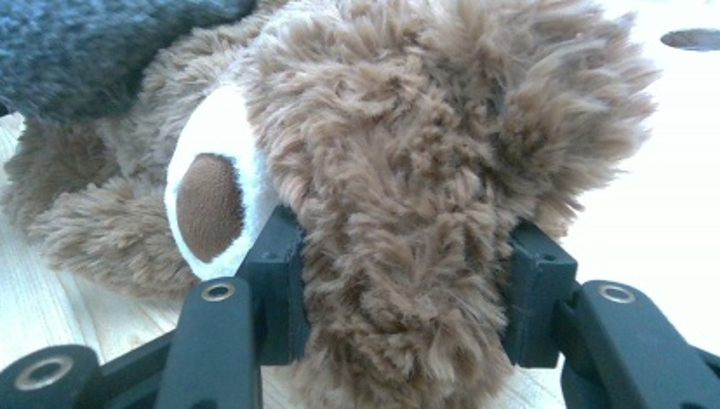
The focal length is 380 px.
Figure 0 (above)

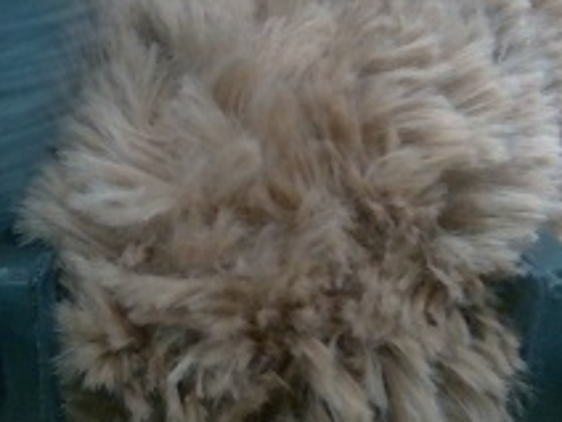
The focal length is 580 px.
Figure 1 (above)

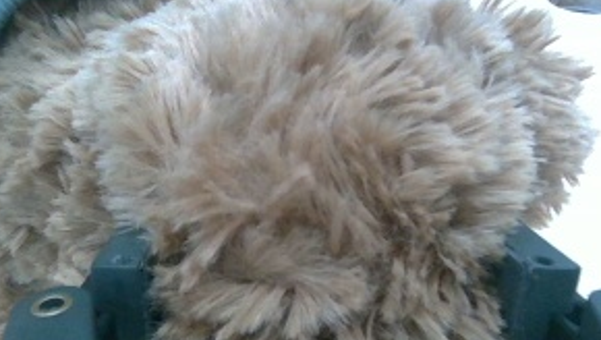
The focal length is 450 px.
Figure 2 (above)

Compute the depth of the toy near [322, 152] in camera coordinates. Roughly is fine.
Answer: Approximately 70 millimeters.
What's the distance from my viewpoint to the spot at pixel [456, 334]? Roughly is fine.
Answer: Approximately 70 millimeters.
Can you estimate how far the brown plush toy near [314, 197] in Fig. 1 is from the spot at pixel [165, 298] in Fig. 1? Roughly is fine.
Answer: Approximately 21 millimeters.
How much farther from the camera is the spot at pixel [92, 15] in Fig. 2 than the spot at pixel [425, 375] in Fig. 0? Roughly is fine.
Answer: 37 millimeters.
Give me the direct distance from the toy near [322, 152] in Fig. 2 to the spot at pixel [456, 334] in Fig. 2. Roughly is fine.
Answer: Approximately 35 millimeters.
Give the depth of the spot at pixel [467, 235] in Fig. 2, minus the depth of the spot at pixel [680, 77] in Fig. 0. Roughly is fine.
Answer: -187 millimeters.
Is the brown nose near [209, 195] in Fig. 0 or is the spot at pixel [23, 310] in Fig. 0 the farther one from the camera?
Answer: The spot at pixel [23, 310] in Fig. 0.
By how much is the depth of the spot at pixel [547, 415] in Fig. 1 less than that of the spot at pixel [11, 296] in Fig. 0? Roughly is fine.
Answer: 124 millimeters.
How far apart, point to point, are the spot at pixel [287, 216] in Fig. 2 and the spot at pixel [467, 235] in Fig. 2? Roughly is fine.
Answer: Approximately 29 millimeters.
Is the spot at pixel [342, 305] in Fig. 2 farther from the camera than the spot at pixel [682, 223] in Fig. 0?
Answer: No.
